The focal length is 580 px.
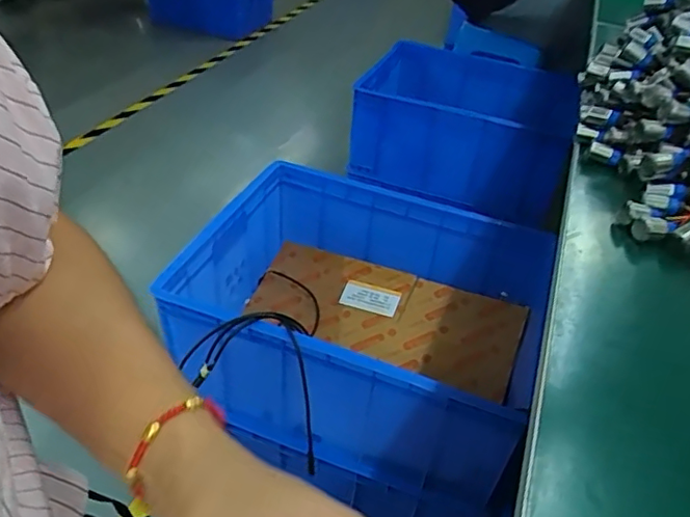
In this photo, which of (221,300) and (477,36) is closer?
(221,300)

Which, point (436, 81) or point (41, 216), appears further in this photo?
point (436, 81)

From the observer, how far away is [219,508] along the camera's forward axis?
0.232 metres

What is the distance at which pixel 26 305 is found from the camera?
0.332 meters

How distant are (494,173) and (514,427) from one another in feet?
2.727

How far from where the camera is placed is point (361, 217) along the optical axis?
3.472 ft

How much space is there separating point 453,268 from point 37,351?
0.803 m

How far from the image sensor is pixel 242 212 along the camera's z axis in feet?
3.138

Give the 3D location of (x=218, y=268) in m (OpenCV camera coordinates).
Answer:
(-0.203, 0.016, 0.940)

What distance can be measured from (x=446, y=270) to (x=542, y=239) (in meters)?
0.179

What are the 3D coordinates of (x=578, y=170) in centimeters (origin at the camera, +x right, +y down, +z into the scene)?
(23.4, -8.8, 58.7)

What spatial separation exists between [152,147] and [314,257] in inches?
57.93

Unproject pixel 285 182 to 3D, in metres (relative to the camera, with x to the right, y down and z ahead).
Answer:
(-0.109, -0.140, 1.069)

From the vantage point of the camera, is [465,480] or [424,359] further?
[424,359]

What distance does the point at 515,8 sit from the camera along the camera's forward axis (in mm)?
1847

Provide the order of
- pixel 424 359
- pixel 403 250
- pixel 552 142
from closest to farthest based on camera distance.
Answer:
1. pixel 424 359
2. pixel 403 250
3. pixel 552 142

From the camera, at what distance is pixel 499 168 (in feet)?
4.572

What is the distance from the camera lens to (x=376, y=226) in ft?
3.472

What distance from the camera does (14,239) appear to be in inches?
10.99

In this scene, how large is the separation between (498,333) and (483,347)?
3.4 cm

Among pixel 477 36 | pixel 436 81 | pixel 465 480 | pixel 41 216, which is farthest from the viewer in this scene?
pixel 477 36

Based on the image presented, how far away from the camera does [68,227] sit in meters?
0.364

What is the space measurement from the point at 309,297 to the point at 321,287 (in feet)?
0.093
